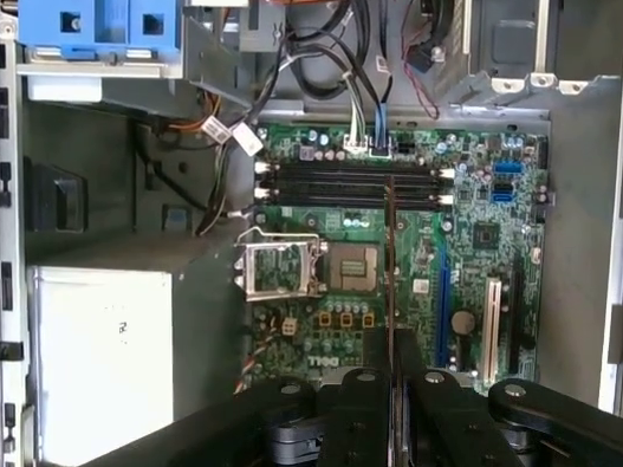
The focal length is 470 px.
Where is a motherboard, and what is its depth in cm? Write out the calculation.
Position in the image: (469, 190)
Opposite edges: (246, 254), (540, 263)
Size in pixels = sqrt((540 - 246)**2 + (263 - 254)**2) = 294 px
Actual size ~ 24.2 cm
Distance from the camera = focal length * actual size / size in pixels = 470 * 24.2 / 294 = 38.7 cm
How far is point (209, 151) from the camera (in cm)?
39.9
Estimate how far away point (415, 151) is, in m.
0.383
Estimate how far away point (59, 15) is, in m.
0.235
